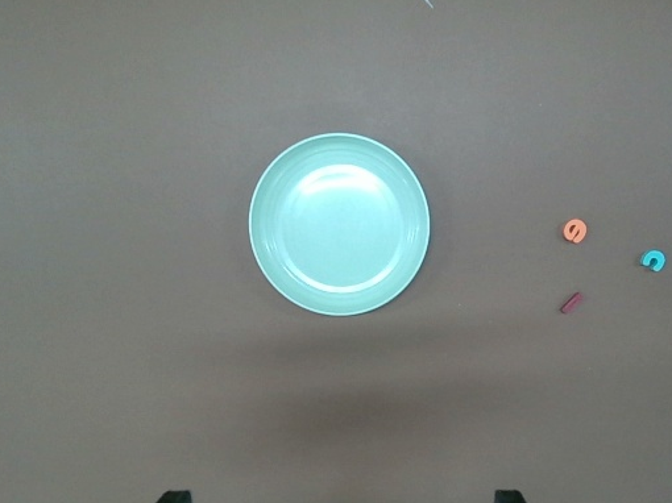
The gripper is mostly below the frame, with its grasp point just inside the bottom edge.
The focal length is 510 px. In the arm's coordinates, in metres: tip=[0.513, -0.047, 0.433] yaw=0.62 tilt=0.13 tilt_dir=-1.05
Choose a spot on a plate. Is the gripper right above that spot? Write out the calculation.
Plate: at (339, 210)
Spot straight below the gripper: (372, 282)
Gap right in the image ≈ -0.035 m
Gap up in the image ≈ 0.082 m
Image right, in the arm's axes = (cos(yaw), sin(yaw)) = (cos(0.62), sin(0.62)) = (0.814, 0.581)
Image up, in the arm's axes = (-sin(yaw), cos(yaw)) = (-0.581, 0.814)
Move = gap right × image right + gap up × image up = -0.035 × (0.814, 0.581) + 0.082 × (-0.581, 0.814) = (-0.076, 0.046) m
New position = tip + move = (0.513, -0.047) + (-0.076, 0.046) = (0.437, -0.001) m
Length of the move = √((-0.076)² + 0.046²) = 0.089 m
Lined up (within 0.02 m)? 0.089 ≥ 0.02, so no
